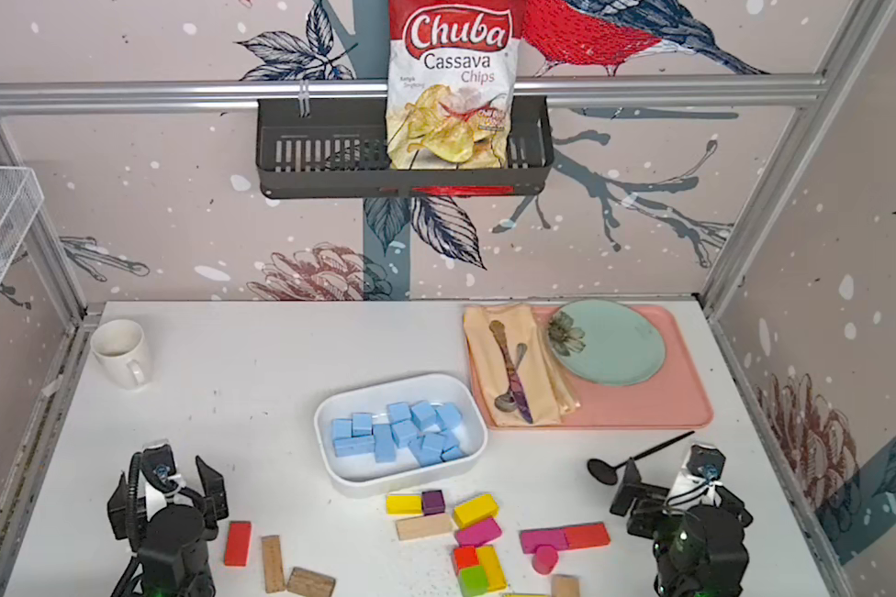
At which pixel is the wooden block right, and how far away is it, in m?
(566, 589), 0.868 m
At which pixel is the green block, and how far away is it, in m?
(474, 579), 0.886 m
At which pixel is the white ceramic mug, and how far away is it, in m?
(117, 343), 1.075 m
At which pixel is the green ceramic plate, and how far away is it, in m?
(608, 343), 1.150 m
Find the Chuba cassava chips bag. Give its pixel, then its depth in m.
(451, 84), 0.864 m
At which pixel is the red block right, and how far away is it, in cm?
(588, 535), 92.2 cm
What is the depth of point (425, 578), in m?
0.898
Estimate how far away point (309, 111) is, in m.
0.935
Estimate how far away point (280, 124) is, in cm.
93.9
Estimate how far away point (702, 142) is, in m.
1.031
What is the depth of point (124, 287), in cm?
124.0
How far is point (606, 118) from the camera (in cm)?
101.4
